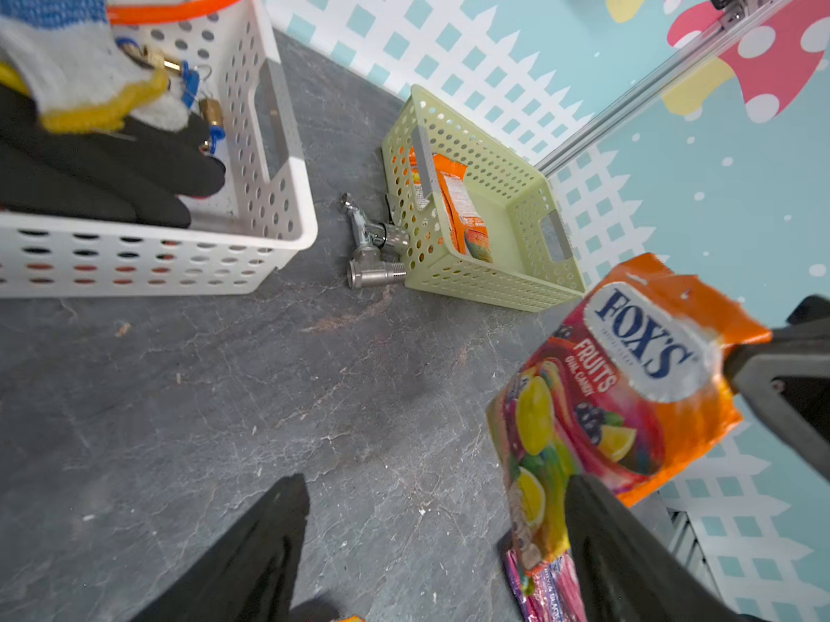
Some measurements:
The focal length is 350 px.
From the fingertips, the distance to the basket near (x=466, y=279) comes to 29.2 centimeters.
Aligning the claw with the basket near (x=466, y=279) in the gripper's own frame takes 3.9 centimeters right and 6.2 centimeters down.
